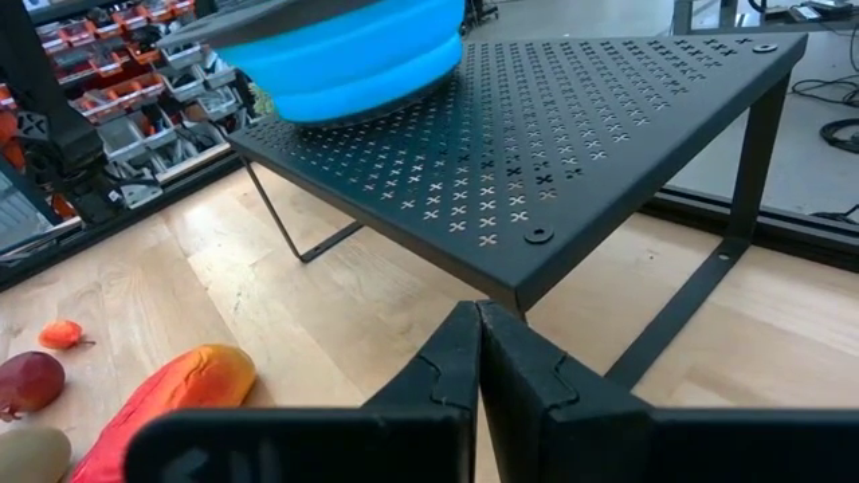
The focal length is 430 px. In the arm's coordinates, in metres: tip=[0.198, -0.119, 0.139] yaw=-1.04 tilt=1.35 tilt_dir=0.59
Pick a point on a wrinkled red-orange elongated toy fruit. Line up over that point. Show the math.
Wrinkled red-orange elongated toy fruit: at (204, 380)
Going straight down, the gripper lands: below the image
Offset right in the image ≈ -0.184 m
Offset up in the image ≈ 0.094 m
Image right, in the arm's axes = (cos(yaw), sin(yaw)) = (cos(-1.04), sin(-1.04)) = (0.506, -0.862)
Image up, in the arm's axes = (-sin(yaw), cos(yaw)) = (0.862, 0.506)
Move = offset right × image right + offset up × image up = -0.184 × (0.506, -0.862) + 0.094 × (0.862, 0.506) = (-0.012, 0.206) m
Goal = tip + move = (0.198, -0.119) + (-0.012, 0.206) = (0.186, 0.087) m
Distance to move = √((-0.012)² + 0.206²) = 0.206 m
Lined up already (within 0.02 m)? 0.206 ≥ 0.02, so no
